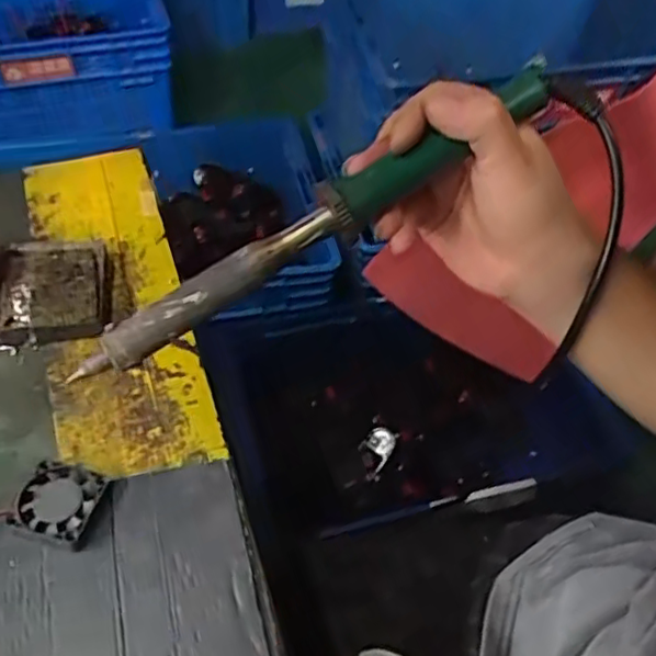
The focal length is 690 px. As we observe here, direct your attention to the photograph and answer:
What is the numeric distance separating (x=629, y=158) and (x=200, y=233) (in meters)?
0.68

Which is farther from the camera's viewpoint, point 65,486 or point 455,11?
point 455,11

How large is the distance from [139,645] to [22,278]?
24.0 centimetres

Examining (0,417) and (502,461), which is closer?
(0,417)

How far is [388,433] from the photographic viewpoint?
3.779ft

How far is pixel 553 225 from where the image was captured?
34.4 centimetres

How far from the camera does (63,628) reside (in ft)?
1.06

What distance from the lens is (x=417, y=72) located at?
1.12 meters

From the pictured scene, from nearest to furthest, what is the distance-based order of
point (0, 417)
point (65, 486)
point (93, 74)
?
point (65, 486) < point (0, 417) < point (93, 74)

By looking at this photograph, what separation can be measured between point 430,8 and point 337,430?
706 millimetres

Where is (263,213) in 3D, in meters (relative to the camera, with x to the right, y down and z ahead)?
(-0.120, -0.215, 1.289)

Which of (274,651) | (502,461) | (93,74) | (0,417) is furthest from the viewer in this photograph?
(93,74)

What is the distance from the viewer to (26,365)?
420 mm

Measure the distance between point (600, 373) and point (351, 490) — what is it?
737 mm

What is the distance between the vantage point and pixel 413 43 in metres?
1.09

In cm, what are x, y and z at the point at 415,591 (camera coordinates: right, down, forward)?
(6.3, 19.0, 49.5)

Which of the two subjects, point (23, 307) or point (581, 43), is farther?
point (581, 43)

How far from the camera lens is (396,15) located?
1042mm

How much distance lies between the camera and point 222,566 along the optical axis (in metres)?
0.34

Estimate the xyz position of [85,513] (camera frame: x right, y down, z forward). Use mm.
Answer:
(-124, 95, 351)

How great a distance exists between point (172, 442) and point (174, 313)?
10.9 centimetres

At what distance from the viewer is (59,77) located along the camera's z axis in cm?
134.3

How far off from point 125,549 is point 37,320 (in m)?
0.15
